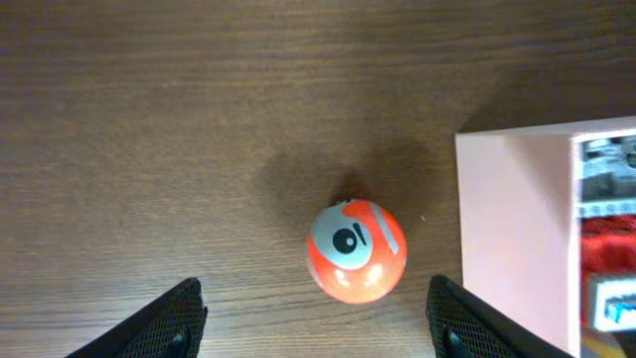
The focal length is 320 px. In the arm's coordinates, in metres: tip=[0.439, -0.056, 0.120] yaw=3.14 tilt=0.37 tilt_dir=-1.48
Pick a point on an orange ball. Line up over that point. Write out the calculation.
Orange ball: at (356, 242)
Spot straight below the gripper: (323, 229)
Offset right in the picture: about 0.017 m
Offset up in the picture: about -0.005 m
Picture right, in the arm's axes = (cos(yaw), sin(yaw)) = (cos(3.14), sin(3.14)) = (-1.000, 0.002)
Picture up, in the arm's axes = (-sin(yaw), cos(yaw)) = (-0.002, -1.000)
Move = offset right * picture right + offset up * picture up = 0.017 * (-1.000, 0.002) + (-0.005) * (-0.002, -1.000) = (-0.017, 0.005) m
Target = tip + move = (0.439, -0.056) + (-0.017, 0.005) = (0.422, -0.051) m
Length of the move = sqrt((-0.017)^2 + 0.005^2) = 0.018 m
Lined up before the move (within 0.02 m)? 0.018 < 0.02, so yes
